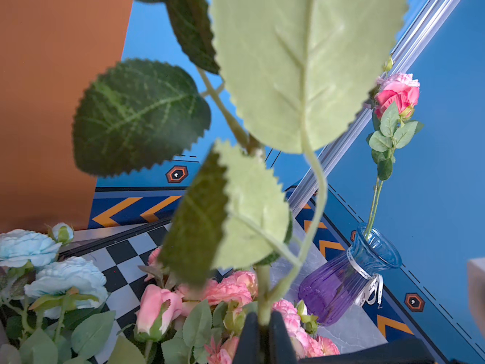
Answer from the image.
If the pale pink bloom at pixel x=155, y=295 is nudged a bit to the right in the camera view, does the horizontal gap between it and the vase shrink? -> yes
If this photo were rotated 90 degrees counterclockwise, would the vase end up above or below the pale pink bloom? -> above
